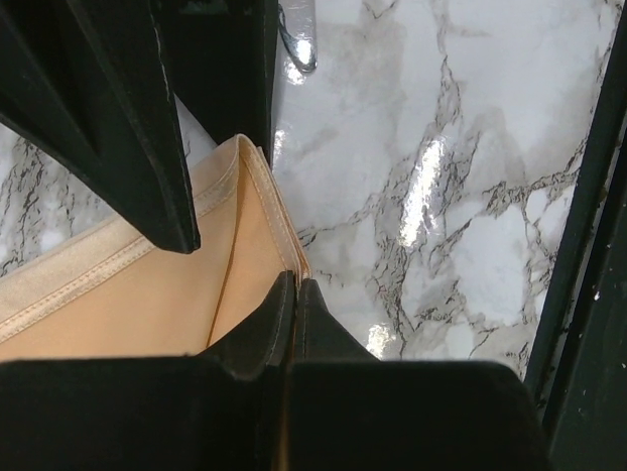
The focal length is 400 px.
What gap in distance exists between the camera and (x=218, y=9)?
0.509ft

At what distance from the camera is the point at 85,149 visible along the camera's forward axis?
0.356 ft

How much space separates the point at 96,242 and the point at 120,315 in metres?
0.035

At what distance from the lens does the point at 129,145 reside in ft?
0.343

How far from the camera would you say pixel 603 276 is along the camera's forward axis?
19.5 centimetres

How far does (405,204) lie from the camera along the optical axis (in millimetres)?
191

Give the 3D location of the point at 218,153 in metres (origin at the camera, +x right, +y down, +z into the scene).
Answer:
(-0.043, -0.036, 0.178)

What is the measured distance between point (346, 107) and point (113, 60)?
0.413 feet

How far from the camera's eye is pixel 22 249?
0.599ft

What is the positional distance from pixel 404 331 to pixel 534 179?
10.0cm

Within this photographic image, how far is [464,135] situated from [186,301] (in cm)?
15.2

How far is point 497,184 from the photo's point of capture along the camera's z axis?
0.194 meters

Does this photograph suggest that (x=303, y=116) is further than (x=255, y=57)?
Yes

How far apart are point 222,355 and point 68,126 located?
75 mm

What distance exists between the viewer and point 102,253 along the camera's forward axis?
17.5 cm

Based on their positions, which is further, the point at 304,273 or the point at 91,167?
the point at 304,273

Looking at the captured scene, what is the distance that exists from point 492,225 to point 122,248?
0.174 metres

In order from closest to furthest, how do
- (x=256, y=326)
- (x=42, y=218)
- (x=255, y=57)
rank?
1. (x=256, y=326)
2. (x=255, y=57)
3. (x=42, y=218)

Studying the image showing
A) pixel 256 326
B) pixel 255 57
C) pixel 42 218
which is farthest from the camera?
pixel 42 218

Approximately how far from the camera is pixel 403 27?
19.6cm

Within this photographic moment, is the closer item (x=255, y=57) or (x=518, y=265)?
(x=255, y=57)

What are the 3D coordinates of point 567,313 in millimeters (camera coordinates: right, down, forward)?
(128, 39, 194)

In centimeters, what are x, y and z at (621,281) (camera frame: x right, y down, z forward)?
(15.5, 2.3, 19.4)
